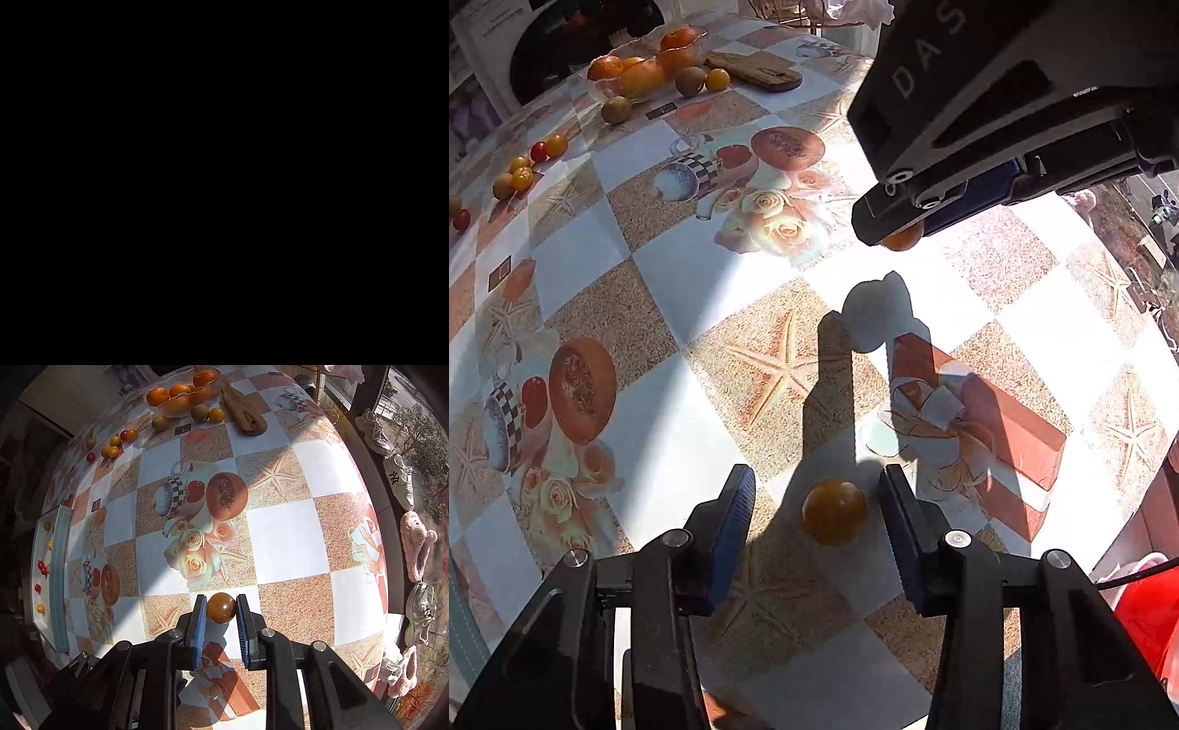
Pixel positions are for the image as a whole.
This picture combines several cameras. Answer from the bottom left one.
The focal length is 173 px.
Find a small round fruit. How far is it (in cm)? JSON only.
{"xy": [220, 607], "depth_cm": 11.2}
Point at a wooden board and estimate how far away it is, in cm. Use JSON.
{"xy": [244, 409], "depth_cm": 16.0}
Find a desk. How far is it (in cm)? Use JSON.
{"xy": [286, 544], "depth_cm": 13.8}
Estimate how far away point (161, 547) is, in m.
0.171
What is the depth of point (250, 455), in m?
0.159
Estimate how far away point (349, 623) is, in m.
0.111
